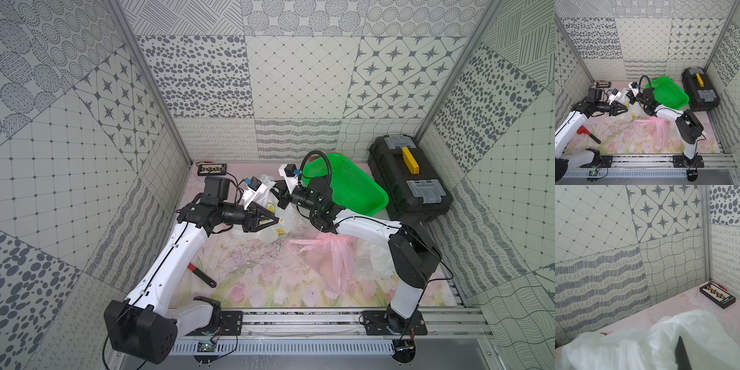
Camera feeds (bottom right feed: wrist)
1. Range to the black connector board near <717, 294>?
Its depth is about 524 mm.
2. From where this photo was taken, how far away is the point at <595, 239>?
Around 507 mm.
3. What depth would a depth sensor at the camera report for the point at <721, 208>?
Roughly 485 mm from the viewpoint.
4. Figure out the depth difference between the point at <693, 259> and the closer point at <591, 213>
173 mm.
